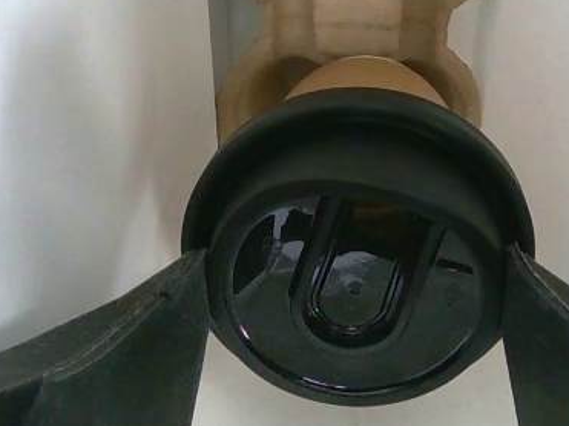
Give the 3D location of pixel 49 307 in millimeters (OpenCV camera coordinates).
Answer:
(-107, 43, 294)

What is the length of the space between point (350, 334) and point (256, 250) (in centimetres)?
3.3

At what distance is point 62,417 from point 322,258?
0.235 ft

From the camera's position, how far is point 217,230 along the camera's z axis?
0.458 ft

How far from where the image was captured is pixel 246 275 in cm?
14.3

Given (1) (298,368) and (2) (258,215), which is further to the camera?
(1) (298,368)

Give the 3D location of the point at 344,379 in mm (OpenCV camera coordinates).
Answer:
(16, 43, 158)

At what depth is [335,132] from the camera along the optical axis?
0.135m

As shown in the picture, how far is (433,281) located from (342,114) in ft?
0.142

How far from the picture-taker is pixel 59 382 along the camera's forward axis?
0.254 ft

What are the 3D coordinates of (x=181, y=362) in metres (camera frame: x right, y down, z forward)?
(-0.020, 0.029, 0.124)

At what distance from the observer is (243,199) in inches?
5.19

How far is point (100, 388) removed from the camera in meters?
0.089

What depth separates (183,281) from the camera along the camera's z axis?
125 mm

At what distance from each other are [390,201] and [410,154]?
0.57 inches

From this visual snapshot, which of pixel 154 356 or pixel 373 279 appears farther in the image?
pixel 373 279

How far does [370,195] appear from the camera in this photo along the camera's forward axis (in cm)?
12.4

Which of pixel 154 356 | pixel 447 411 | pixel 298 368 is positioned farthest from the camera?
pixel 447 411

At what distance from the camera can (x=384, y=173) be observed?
0.125 meters

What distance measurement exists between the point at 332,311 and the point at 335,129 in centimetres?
4.4

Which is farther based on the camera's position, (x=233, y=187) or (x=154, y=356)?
(x=233, y=187)

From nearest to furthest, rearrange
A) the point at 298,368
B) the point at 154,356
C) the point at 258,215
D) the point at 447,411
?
the point at 154,356
the point at 258,215
the point at 298,368
the point at 447,411
